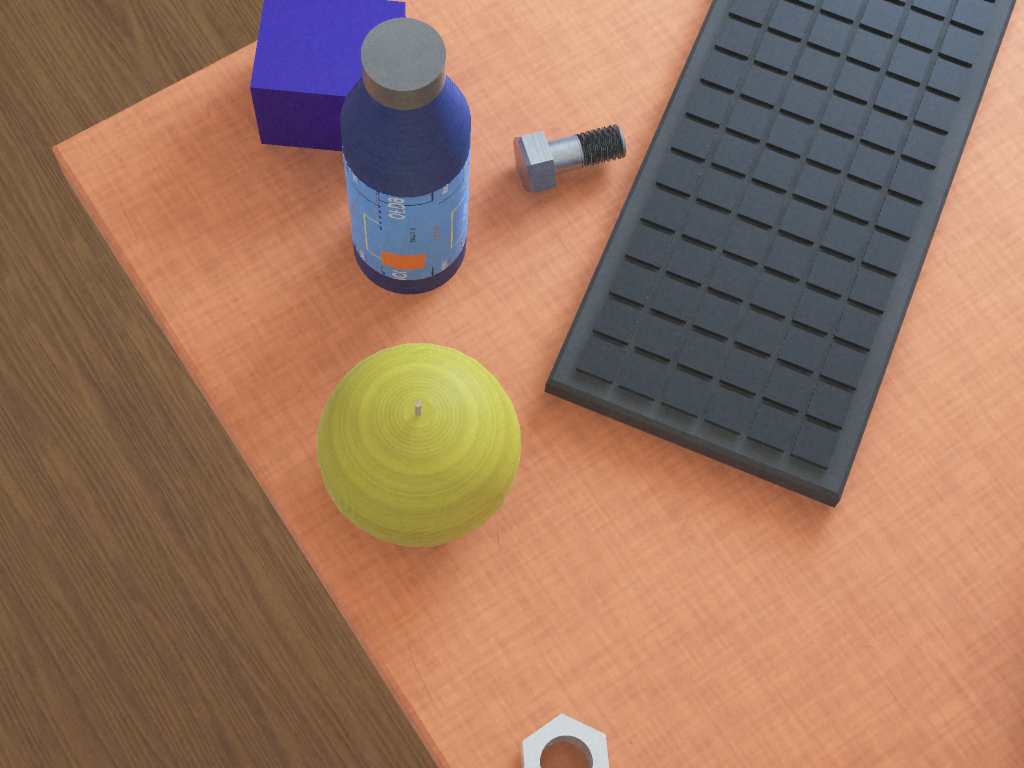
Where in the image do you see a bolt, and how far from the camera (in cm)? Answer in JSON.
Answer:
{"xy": [564, 154], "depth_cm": 71.4}

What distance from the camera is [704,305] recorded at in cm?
69.4

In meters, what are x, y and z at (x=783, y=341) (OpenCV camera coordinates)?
(0.115, -0.018, 0.693)

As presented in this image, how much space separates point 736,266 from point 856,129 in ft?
0.292

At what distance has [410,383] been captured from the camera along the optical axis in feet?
2.023

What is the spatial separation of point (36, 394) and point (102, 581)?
0.583ft

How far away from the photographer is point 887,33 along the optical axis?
747 millimetres

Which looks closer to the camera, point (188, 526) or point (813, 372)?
point (813, 372)

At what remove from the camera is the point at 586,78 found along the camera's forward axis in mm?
751

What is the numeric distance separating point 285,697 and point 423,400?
30.06 inches

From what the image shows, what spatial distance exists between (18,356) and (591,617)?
2.917 feet

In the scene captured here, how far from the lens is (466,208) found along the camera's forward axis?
2.210ft

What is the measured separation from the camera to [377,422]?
2.004 feet

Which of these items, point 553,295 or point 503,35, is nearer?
point 553,295

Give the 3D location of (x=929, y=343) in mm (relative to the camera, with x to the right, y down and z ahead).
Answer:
(181, -18, 711)

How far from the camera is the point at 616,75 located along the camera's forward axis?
75.2 cm

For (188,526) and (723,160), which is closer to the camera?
(723,160)

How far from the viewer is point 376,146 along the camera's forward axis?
23.70 inches
